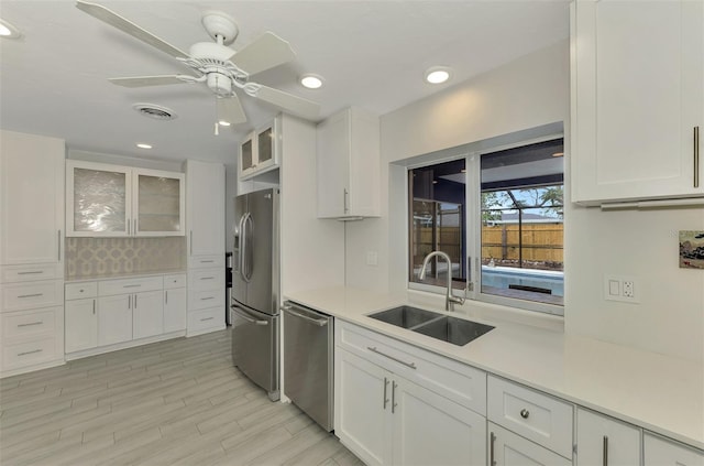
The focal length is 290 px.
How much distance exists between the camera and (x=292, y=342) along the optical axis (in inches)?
88.1

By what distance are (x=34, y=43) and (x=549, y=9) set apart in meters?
2.54

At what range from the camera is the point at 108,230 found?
11.4ft

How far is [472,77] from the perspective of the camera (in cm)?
188

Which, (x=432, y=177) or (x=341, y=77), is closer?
(x=341, y=77)

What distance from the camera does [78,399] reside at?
2436mm

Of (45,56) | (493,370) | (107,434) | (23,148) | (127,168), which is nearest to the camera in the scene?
(493,370)

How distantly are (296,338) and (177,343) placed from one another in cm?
237

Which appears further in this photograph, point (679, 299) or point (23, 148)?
point (23, 148)

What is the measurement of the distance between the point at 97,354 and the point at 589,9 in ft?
16.3

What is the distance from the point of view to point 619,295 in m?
1.36

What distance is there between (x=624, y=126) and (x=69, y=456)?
3378 mm

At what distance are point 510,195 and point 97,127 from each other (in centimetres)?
363

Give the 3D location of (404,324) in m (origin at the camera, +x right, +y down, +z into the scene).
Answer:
(0.38, 0.66, 2.10)

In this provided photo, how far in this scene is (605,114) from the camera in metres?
1.12

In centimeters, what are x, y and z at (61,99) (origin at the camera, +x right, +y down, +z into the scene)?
(-217, -99, 216)

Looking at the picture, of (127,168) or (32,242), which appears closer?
(32,242)

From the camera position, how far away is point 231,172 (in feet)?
15.5

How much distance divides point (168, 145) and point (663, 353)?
4.31 meters

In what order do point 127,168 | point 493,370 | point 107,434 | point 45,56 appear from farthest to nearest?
point 127,168, point 107,434, point 45,56, point 493,370

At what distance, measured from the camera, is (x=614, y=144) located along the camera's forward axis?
1102 mm

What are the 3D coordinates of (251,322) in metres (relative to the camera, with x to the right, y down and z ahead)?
(-0.89, 0.79, 2.57)

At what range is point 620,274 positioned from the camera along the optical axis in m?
1.35
